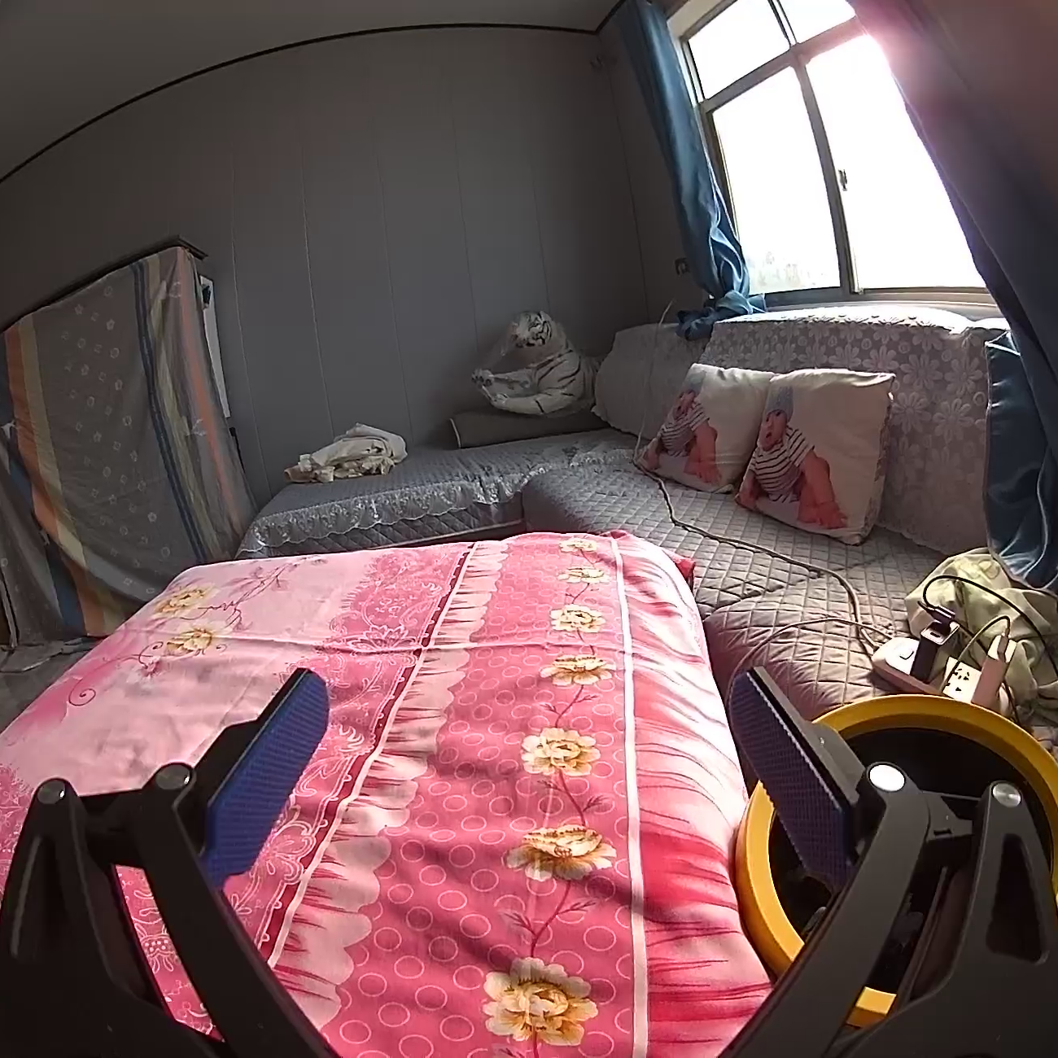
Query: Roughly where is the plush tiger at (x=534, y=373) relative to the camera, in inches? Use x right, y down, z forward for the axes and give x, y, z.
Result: (0.5, -29.0, 90.3)
